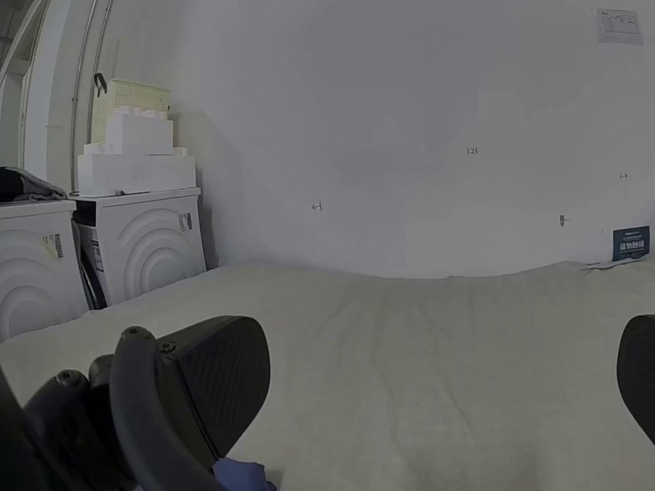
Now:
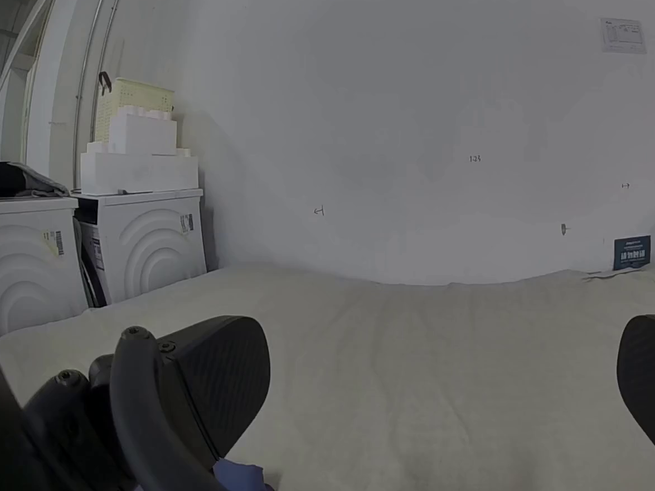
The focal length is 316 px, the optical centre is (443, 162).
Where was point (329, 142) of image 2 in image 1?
[326, 138]
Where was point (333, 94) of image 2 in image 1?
[328, 89]
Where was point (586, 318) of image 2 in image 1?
[586, 309]
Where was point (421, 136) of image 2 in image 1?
[417, 130]
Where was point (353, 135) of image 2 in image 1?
[350, 129]
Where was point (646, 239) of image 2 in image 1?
[645, 229]
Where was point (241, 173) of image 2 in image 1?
[238, 170]
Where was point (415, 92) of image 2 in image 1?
[411, 85]
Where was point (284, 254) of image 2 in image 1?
[283, 251]
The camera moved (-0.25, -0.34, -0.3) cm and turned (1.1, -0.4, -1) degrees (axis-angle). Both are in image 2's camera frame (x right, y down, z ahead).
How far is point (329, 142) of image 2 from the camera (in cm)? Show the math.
In image 1: (326, 138)
Lens distortion: small
Corrected for the turn = (326, 138) rotated by (-1.1, 0.4, 1) degrees = (329, 142)
Shift in x = 329 - 329 = 0 px, too small to triangulate
Depth by eye: about 124.1 cm
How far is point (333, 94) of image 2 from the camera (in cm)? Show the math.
In image 1: (328, 89)
Lens distortion: small
Corrected for the turn = (328, 89) rotated by (-1.1, 0.4, 1) degrees = (332, 94)
Shift in x = 332 - 333 = -1 px, too small to triangulate
Depth by eye: about 124.5 cm
